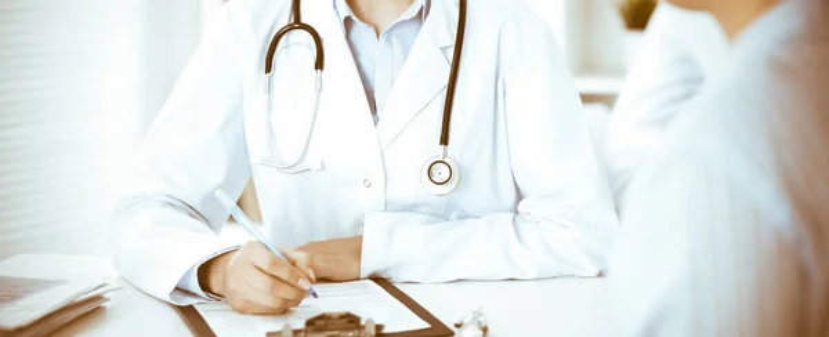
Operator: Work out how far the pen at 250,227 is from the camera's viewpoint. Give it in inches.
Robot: 47.8 inches or so.
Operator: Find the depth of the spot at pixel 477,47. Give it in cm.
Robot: About 146.0 centimeters from the camera.
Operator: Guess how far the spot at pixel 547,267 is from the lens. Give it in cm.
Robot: Roughly 134.3 centimeters.
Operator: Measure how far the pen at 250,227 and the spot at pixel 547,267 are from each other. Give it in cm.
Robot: That's roughly 32.0 centimeters.
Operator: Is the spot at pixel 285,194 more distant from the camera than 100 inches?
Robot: No.
